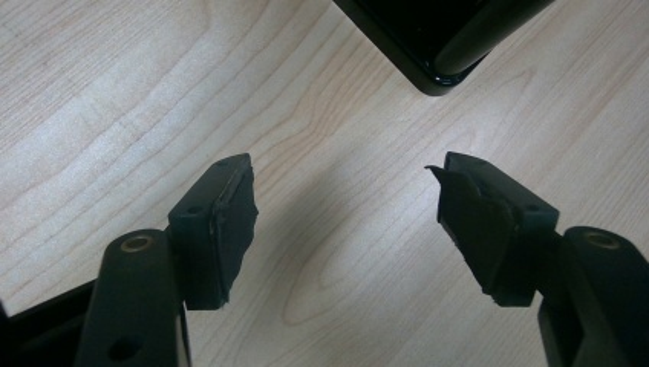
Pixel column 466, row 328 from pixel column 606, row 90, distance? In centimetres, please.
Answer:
Estimated: 14.7 centimetres.
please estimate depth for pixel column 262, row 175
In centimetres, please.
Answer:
It's about 14.7 centimetres away.
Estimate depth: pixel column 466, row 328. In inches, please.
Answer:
About 6.1 inches.
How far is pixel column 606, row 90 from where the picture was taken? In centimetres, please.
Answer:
I'd estimate 17.8 centimetres.
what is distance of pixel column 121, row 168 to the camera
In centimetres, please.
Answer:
I'd say 13.9 centimetres.
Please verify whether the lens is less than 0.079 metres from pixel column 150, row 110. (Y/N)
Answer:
N
